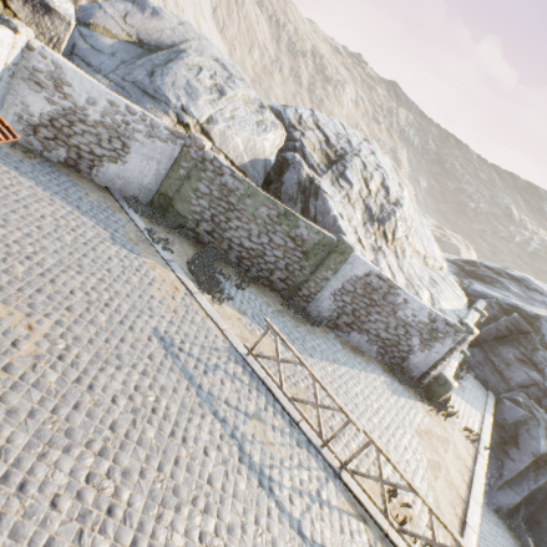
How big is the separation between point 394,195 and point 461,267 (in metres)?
13.5

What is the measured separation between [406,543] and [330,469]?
2042 millimetres

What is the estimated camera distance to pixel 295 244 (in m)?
14.5

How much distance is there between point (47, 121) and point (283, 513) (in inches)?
497

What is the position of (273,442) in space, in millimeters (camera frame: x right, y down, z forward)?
(-25, 3739, 9068)

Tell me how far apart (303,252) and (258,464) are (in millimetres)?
7927

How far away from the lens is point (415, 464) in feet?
39.6

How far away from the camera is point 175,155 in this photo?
13.3 metres

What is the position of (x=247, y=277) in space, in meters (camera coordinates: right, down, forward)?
(-1.01, 0.10, 14.94)

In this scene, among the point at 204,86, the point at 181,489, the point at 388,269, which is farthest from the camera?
the point at 388,269

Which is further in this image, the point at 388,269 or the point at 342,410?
the point at 388,269

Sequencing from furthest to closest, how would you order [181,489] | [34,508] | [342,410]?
[342,410] → [181,489] → [34,508]

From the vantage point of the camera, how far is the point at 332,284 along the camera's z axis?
15062 millimetres

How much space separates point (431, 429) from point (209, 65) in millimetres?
16944

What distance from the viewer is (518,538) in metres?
19.1

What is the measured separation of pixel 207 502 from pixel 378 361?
10715mm

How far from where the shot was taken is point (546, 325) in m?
23.3

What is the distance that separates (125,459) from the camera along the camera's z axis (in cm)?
660

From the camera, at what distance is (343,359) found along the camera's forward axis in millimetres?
14499

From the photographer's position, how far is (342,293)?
49.9 ft

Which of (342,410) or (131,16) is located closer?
(342,410)

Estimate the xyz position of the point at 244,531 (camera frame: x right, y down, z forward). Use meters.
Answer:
(-0.51, 4.37, 6.99)

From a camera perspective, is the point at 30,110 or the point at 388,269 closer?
the point at 30,110
